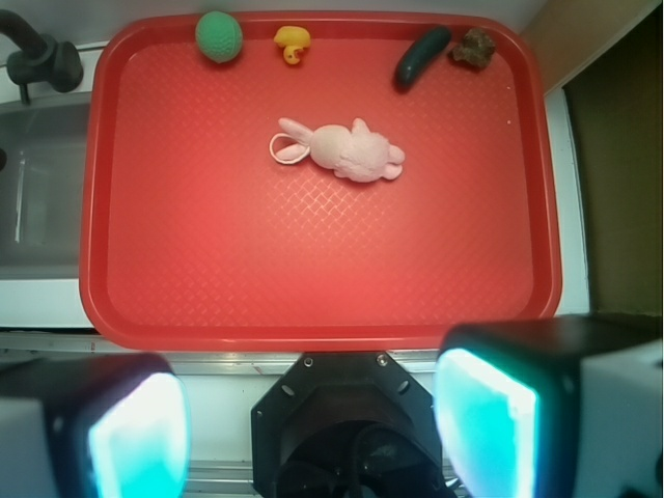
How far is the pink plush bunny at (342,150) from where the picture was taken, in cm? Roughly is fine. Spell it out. Twenty-seven centimetres.
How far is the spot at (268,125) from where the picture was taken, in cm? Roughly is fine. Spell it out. Thirty-one centimetres.
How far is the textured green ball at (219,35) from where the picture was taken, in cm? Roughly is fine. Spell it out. Twenty-nine centimetres.
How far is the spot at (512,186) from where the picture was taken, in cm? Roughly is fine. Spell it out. Thirty-one centimetres.
